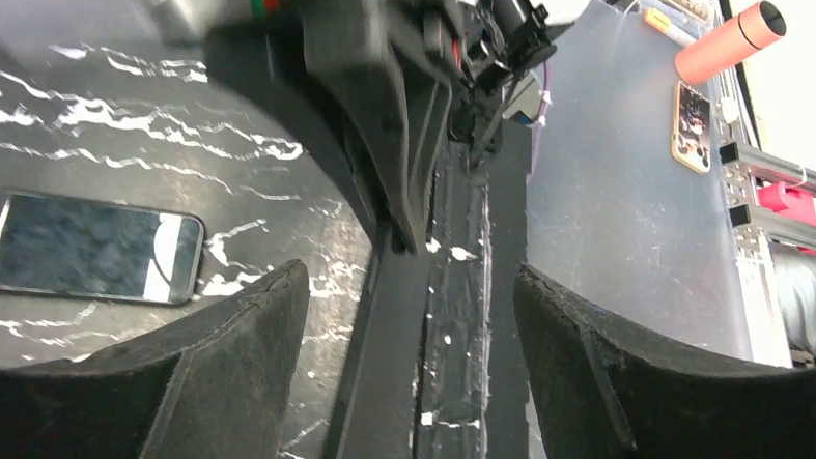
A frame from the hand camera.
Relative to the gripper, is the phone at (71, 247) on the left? yes
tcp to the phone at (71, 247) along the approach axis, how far 4.3 inches
